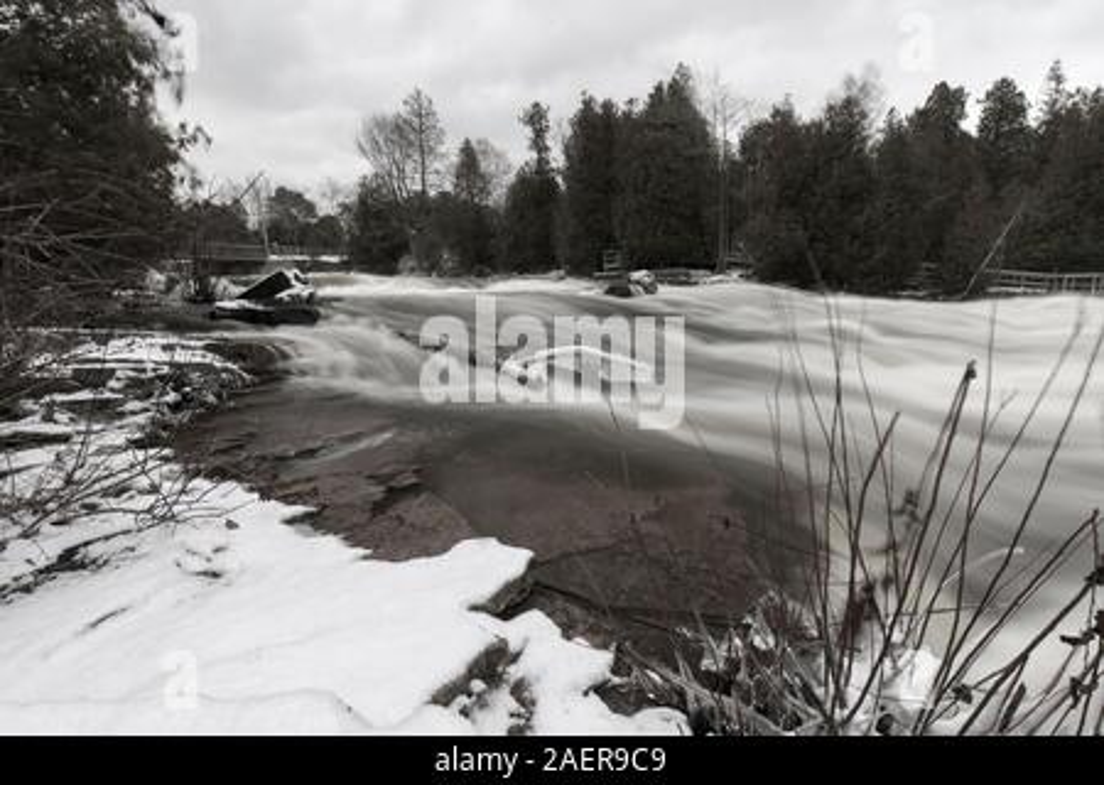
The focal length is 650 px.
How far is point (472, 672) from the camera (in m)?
2.176
